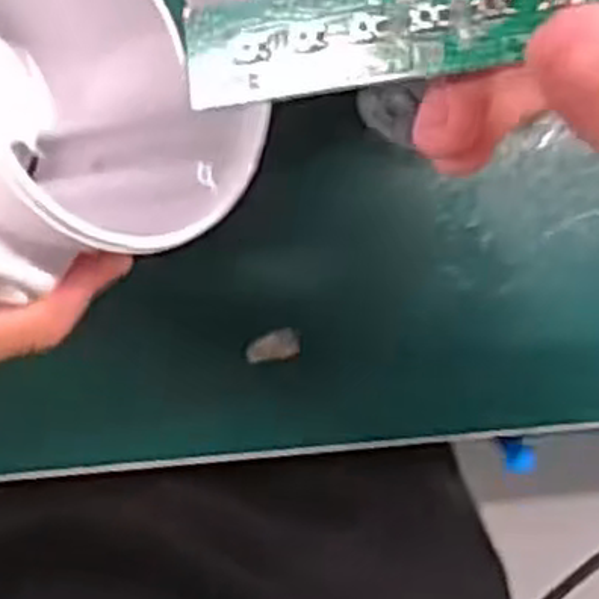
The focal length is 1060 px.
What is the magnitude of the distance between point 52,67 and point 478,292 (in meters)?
0.15

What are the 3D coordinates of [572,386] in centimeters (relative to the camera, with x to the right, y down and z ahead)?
(8.9, 2.7, 35.3)

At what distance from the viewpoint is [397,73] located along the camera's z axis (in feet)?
0.64

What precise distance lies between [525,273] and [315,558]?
0.12m

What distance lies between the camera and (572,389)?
35.3 centimetres

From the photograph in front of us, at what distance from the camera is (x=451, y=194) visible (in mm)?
340

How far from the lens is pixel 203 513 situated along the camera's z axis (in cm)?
38.5

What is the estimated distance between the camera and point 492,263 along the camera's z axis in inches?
13.62

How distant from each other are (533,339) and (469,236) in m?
0.04

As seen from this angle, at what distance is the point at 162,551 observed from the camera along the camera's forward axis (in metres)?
0.38

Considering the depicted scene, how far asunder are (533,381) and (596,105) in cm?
18.9

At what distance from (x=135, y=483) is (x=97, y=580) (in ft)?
0.11

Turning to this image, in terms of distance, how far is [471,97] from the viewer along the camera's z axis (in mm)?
201

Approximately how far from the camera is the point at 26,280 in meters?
0.23

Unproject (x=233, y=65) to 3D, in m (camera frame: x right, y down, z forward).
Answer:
(-0.013, -0.047, 0.207)

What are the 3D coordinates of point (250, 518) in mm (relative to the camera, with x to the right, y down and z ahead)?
(-17, 76, 384)

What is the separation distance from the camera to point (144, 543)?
0.38 meters

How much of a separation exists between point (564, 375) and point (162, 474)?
0.475 ft
